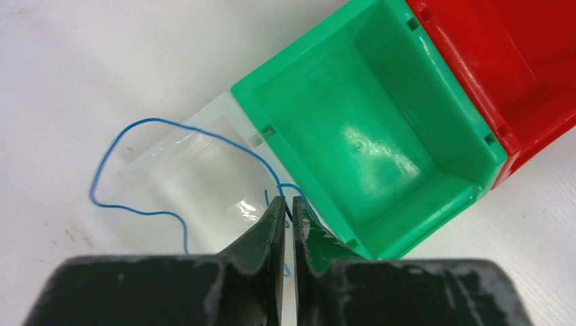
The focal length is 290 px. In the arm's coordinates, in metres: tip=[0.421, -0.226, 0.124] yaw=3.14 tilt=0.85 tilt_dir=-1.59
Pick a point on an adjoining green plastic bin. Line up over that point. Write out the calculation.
Adjoining green plastic bin: pixel (354, 102)
Spot straight below the gripper: (286, 180)
Offset right in the picture ≈ 0.060 m
Offset up in the picture ≈ 0.068 m
Picture right, in the arm's axes = (cos(yaw), sin(yaw)) = (cos(3.14), sin(3.14)) = (-1.000, 0.002)
Picture up, in the arm's axes = (-sin(yaw), cos(yaw)) = (-0.002, -1.000)
Move = offset right × picture right + offset up × picture up = 0.060 × (-1.000, 0.002) + 0.068 × (-0.002, -1.000) = (-0.060, -0.068) m
Target = tip + move = (0.421, -0.226) + (-0.060, -0.068) = (0.361, -0.294) m
Distance to move = √((-0.060)² + (-0.068)²) = 0.091 m
Lined up already (within 0.02 m)? 0.091 ≥ 0.02, so no
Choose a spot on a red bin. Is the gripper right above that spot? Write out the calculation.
Red bin: pixel (505, 41)
Spot straight below the gripper: (286, 180)
Offset right in the picture ≈ 0.195 m
Offset up in the picture ≈ 0.122 m
Picture right, in the arm's axes = (cos(yaw), sin(yaw)) = (cos(3.14), sin(3.14)) = (-1.000, 0.002)
Picture up, in the arm's axes = (-sin(yaw), cos(yaw)) = (-0.002, -1.000)
Move = offset right × picture right + offset up × picture up = 0.195 × (-1.000, 0.002) + 0.122 × (-0.002, -1.000) = (-0.195, -0.122) m
Target = tip + move = (0.421, -0.226) + (-0.195, -0.122) = (0.226, -0.348) m
Distance to move = √((-0.195)² + (-0.122)²) = 0.230 m
Lined up (within 0.02 m)? 0.230 ≥ 0.02, so no
